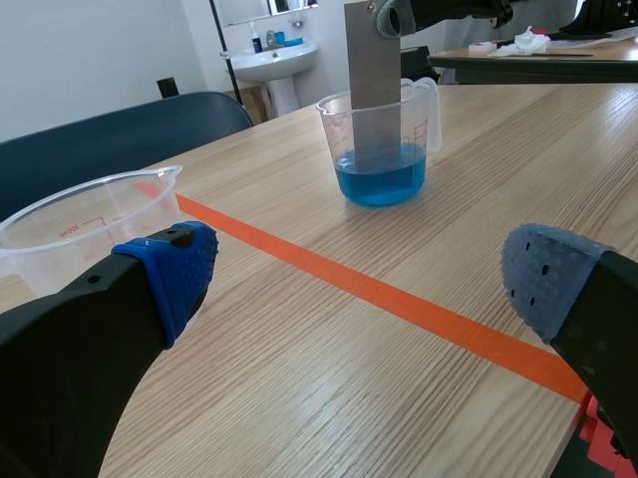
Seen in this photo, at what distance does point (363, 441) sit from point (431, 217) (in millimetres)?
198

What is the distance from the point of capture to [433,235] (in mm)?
289

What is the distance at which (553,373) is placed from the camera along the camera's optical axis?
0.564 ft

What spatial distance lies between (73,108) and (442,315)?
7.024 ft

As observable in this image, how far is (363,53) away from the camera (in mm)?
321

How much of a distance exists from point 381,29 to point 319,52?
214.1 cm

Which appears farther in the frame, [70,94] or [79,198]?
[70,94]

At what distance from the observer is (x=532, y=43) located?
3.453 ft

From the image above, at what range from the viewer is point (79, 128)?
1.965 ft

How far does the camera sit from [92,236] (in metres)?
0.184

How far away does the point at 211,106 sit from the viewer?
0.721 m

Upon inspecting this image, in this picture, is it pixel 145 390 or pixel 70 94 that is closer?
pixel 145 390

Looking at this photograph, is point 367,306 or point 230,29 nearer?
point 367,306

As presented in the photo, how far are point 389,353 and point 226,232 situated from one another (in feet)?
0.680

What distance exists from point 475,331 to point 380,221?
0.139 meters

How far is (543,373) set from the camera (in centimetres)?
17.3

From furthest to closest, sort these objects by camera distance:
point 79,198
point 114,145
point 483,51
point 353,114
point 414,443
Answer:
point 483,51 → point 114,145 → point 353,114 → point 79,198 → point 414,443

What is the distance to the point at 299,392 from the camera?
184 millimetres

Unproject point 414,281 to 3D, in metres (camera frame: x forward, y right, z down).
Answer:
(0.242, 0.056, 0.022)

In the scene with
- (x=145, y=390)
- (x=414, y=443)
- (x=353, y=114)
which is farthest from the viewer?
(x=353, y=114)

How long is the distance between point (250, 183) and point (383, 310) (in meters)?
0.270

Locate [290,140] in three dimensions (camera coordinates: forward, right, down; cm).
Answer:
(58.6, -4.8, -15.8)

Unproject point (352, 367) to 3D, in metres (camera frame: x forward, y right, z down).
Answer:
(0.190, 0.014, 0.059)
